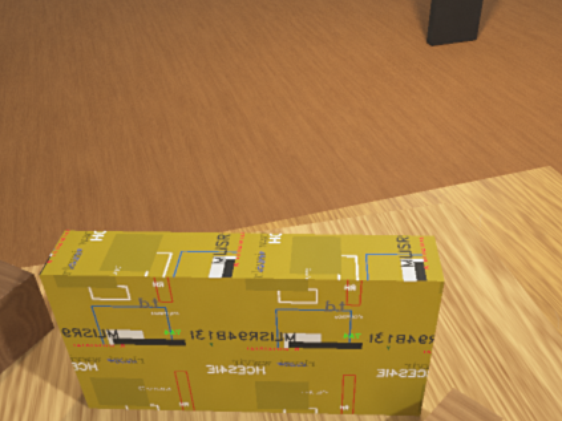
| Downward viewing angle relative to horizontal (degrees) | 35 |
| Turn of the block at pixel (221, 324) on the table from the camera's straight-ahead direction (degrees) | 85 |
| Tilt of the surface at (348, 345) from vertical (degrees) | 0 |
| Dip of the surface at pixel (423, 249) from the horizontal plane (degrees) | 0 |
